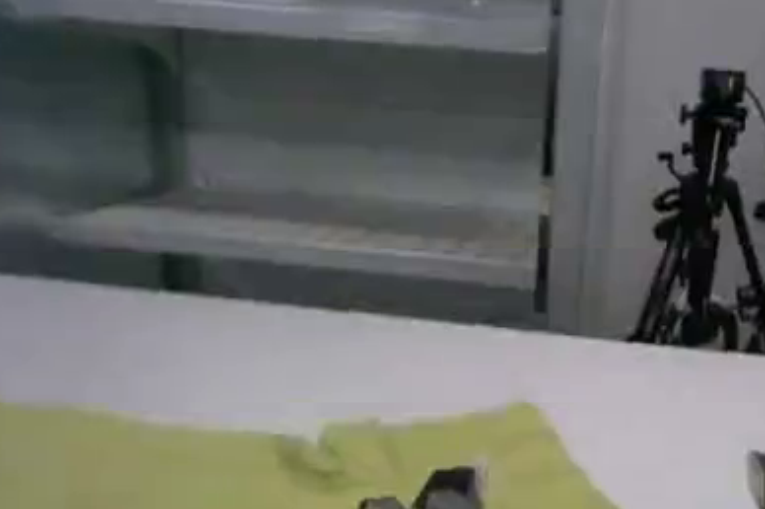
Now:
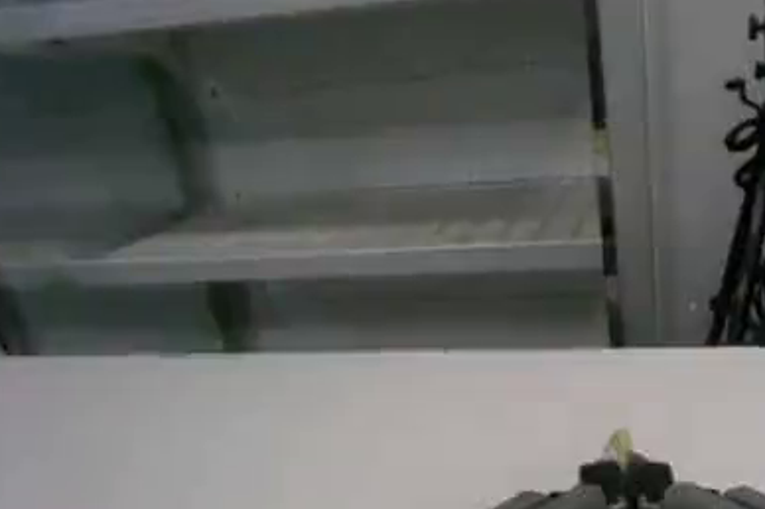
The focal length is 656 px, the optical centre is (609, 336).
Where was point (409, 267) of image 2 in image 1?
[365, 265]
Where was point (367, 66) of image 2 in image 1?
[350, 88]
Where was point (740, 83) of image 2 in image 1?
[669, 156]
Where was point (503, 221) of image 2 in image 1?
[453, 240]
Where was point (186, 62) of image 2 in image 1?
[180, 57]
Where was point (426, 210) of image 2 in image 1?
[385, 221]
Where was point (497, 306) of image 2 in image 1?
[435, 318]
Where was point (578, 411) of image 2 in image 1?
[498, 367]
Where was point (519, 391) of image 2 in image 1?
[456, 351]
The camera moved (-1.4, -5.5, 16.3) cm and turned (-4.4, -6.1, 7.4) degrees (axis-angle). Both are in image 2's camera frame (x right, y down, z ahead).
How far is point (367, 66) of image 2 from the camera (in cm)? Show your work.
Match in image 1: (350, 88)
Lens distortion: small
With the camera's turn undone = (350, 88) rotated by (4.4, 6.1, -7.4) degrees = (389, 71)
Shift in x = 389 - 367 = 22 px
Pixels from centre = 389 - 609 = -220 px
Depth = (focal length · move right - pixels from centre · move ahead) / shift = (656 · (-1.4) - (-220) · 16.3) / 22 = (-918.4 - (-3586)) / 22 = 2667.6 / 22 = 121.3 cm
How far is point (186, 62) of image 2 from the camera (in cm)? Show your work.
Match in image 1: (180, 57)
Lens distortion: small
With the camera's turn undone = (180, 57) rotated by (4.4, 6.1, -7.4) degrees = (228, 68)
Shift in x = 228 - 186 = 42 px
Pixels from centre = 228 - 609 = -381 px
Depth = (focal length · move right - pixels from centre · move ahead) / shift = (656 · (-1.4) - (-381) · 16.3) / 42 = (-918.4 - (-6210.3)) / 42 = 5291.9 / 42 = 126.0 cm
